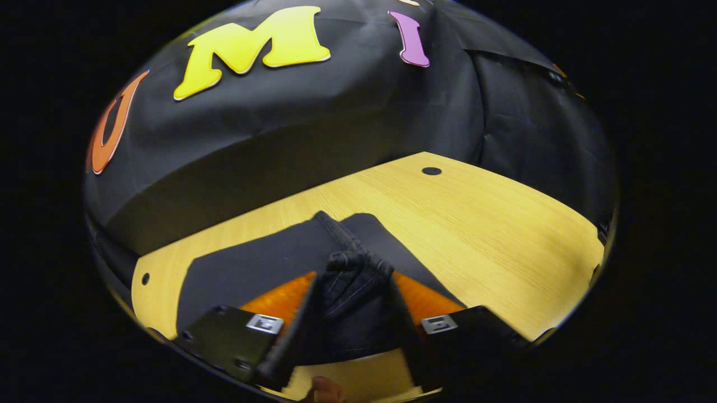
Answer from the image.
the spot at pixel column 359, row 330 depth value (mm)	125
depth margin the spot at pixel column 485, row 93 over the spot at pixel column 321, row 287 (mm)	349
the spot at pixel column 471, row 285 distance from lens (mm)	169
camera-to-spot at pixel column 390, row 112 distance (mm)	406
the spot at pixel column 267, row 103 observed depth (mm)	254
